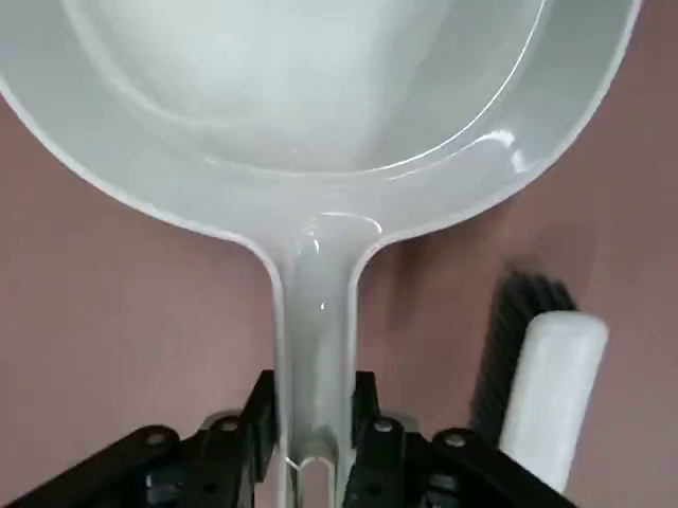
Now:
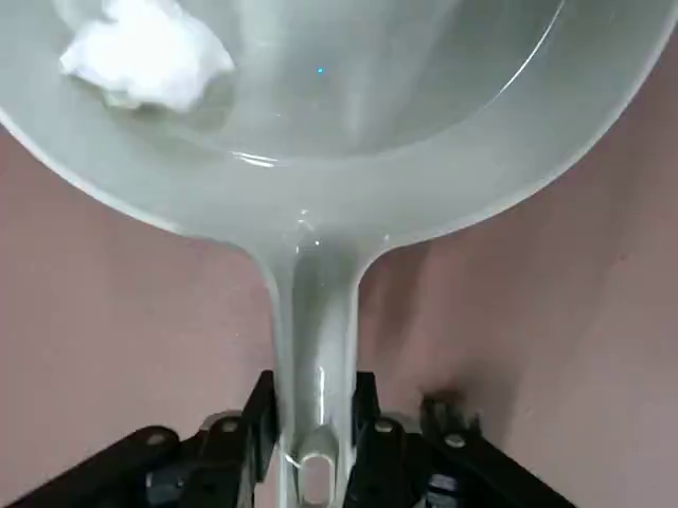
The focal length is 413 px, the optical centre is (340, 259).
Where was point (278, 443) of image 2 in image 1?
moved
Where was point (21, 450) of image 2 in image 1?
[95, 318]
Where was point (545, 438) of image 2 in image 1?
[618, 321]
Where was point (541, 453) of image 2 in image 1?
[614, 338]
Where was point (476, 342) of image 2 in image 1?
[561, 209]
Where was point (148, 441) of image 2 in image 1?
on the gripper
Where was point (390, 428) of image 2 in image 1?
on the gripper
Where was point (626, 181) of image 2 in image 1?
out of view
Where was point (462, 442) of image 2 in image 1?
on the gripper
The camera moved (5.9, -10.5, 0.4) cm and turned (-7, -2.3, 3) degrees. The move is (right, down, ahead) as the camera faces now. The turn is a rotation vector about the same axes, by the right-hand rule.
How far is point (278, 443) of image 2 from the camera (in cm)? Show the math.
Same point in image 1: it moved, so can't triangulate
Depth by eye ≈ 13.8 cm
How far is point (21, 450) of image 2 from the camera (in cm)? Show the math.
Same point in image 1: (95, 318)
Lens distortion: small
With the camera's turn undone = (95, 318) rotated by (7, 2.3, -3) degrees = (122, 278)
Shift in y = 278 - 450 = -172 px
Pixels from centre = 278 - 259 = 19 px
Depth = (focal length × move down - pixels from centre × move ahead) / shift = (413 × (-10.5) - 19 × 0.4) / (-172) = (-4336.5 - 7.6) / (-172) = -4344.1 / (-172) = 25.3 cm
